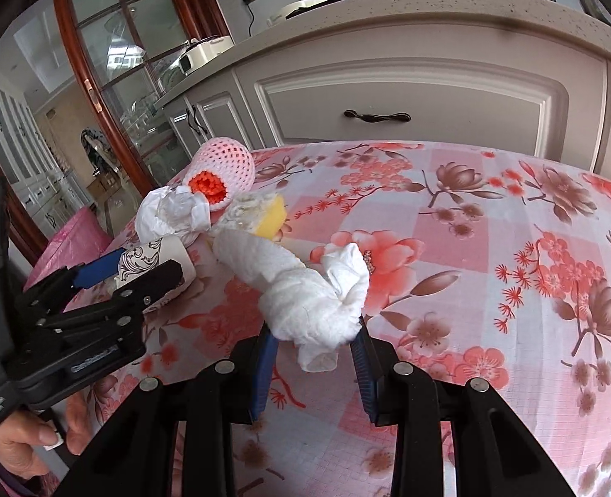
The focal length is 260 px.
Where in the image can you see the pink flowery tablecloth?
[499,241]

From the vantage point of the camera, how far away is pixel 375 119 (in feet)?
1.228

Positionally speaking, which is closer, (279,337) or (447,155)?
(279,337)

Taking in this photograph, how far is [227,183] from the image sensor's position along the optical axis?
23.1cm

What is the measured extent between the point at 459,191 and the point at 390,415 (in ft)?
0.633

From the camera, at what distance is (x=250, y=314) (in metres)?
0.166

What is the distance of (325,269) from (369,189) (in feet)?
0.452

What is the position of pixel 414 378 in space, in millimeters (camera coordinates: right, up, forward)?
(34, -41, 69)

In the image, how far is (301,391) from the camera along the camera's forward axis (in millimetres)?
119

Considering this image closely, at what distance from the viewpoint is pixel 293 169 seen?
29.7 cm

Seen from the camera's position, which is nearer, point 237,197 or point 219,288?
point 219,288

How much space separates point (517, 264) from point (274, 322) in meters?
0.154

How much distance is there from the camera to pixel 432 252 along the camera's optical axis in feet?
0.508

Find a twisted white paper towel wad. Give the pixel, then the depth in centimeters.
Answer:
(308, 299), 9.8 centimeters

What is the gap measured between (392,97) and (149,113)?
137.3 centimetres

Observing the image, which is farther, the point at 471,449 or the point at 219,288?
the point at 219,288

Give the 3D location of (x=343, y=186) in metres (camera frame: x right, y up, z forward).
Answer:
(0.036, 0.060, 0.239)

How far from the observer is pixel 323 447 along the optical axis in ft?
0.311

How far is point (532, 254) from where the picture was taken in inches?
4.87
